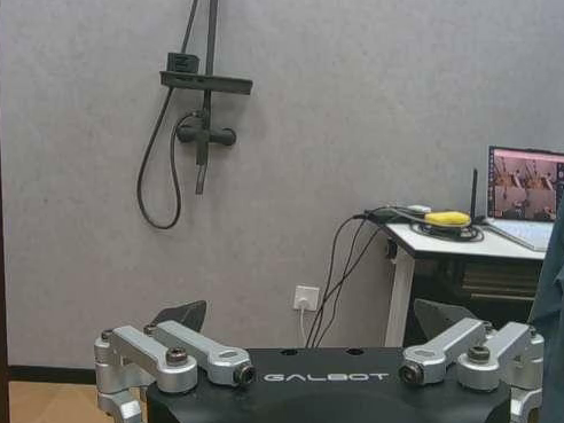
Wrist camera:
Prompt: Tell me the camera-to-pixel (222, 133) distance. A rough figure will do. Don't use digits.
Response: five feet

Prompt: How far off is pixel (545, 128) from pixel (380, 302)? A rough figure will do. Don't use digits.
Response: three feet

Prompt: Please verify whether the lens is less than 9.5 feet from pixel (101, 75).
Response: yep

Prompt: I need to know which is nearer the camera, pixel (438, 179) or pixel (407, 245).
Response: pixel (407, 245)

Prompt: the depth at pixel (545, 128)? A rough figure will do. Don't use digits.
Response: five feet

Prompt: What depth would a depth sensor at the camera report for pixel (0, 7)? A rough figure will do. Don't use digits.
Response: five feet

